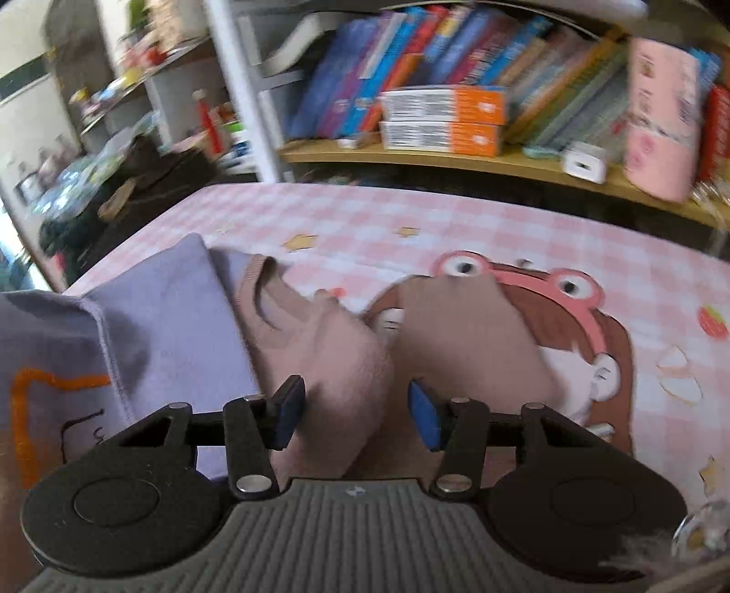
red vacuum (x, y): Not in this picture.
the bookshelf seen at (x=455, y=160) depth from viewpoint: 36.6 cm.
